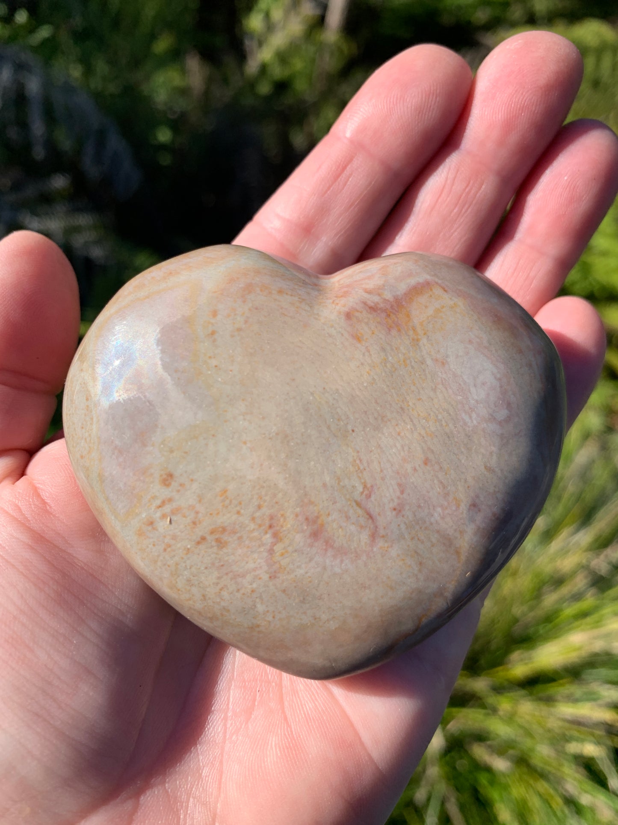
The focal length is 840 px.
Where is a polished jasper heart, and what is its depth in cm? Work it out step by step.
Pixel: (315, 444)
Edge pixels: (68, 431), (554, 460)
Apparent span = sqrt((554 - 68)**2 + (460 - 431)**2) = 487 px
Actual span ~ 9.0 cm
Depth = focal length * actual span / apparent span = 840 * 9.0 / 487 = 15.5 cm
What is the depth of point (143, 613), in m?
0.172
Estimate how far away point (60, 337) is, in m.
0.178
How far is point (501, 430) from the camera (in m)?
0.157
